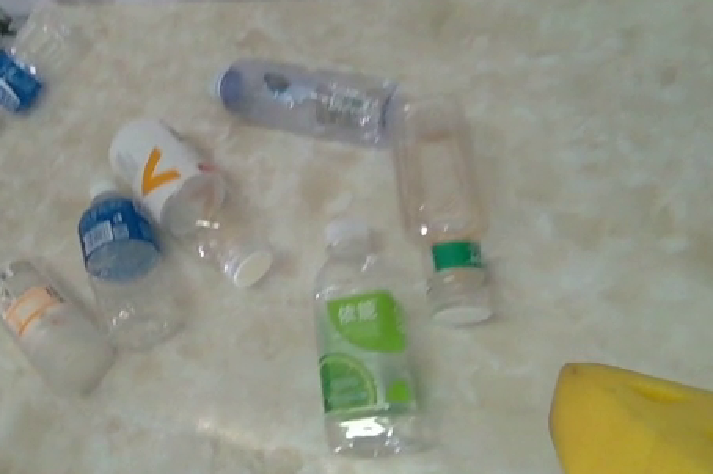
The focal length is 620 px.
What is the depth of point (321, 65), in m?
0.591
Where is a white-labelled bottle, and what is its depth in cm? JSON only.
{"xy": [372, 418], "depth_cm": 38.6}
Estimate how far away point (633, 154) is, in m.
0.440
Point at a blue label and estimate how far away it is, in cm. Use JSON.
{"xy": [7, 83], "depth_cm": 69.3}
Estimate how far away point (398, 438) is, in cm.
40.0
